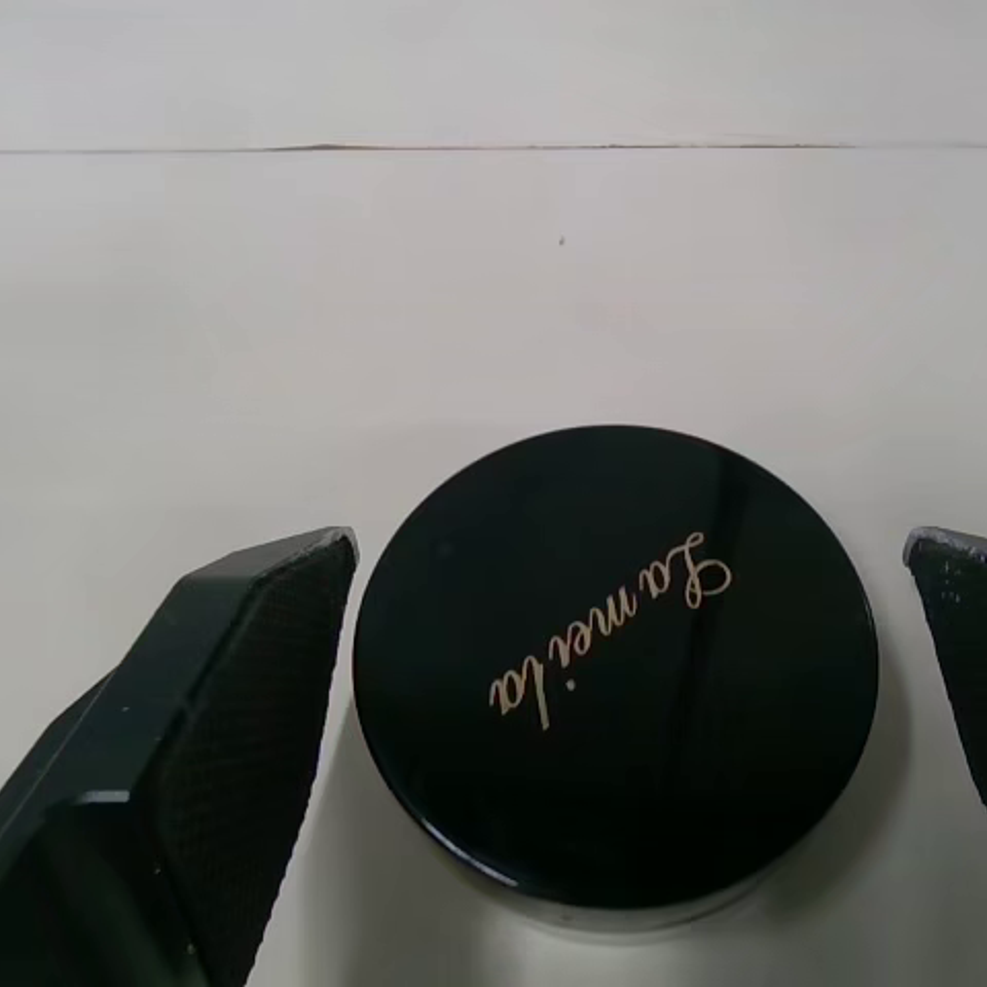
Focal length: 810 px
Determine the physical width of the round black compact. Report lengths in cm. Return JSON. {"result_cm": 5.2}
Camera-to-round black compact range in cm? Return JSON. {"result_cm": 8.2}
